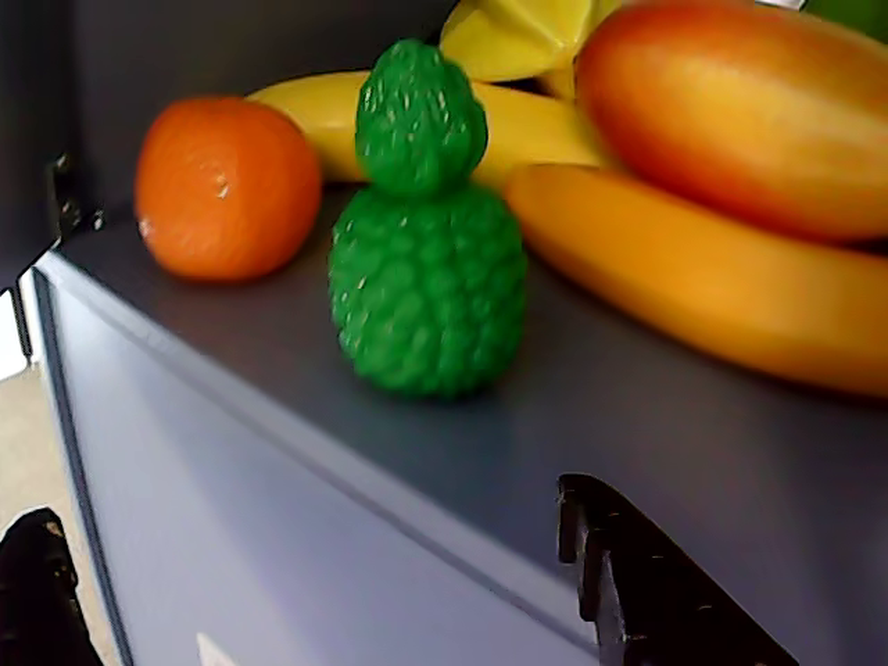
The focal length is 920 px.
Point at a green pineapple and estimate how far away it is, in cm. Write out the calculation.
Location: (425, 250)
Endpoints: (427, 45), (427, 396)
Apparent span = 396 − 45 = 351 px
Physical span ≈ 6.9 cm
Distance from the camera = focal length × physical span ÷ apparent span = 920 × 6.9 ÷ 351 = 18.1 cm
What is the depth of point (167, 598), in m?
0.357
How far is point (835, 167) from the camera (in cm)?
19.1
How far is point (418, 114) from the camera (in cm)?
16.1
